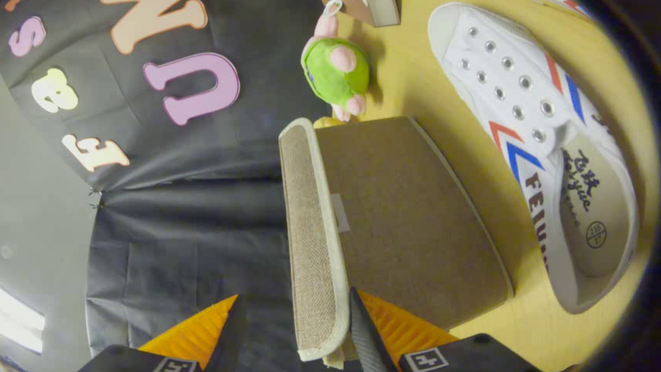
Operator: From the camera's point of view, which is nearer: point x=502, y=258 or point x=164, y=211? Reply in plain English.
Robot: For point x=502, y=258 versus point x=164, y=211, closer to the camera is point x=502, y=258.
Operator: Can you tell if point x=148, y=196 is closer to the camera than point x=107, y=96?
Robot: Nope.
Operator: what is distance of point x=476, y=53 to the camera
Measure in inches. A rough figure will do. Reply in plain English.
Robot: Point x=476, y=53 appears at a camera distance of 5 inches.
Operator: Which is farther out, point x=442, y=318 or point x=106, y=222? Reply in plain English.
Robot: Of point x=442, y=318 and point x=106, y=222, the more remote from the camera is point x=106, y=222.
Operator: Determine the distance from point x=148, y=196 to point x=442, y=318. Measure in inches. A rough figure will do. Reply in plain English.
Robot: distance from point x=148, y=196 to point x=442, y=318 is roughly 54 inches
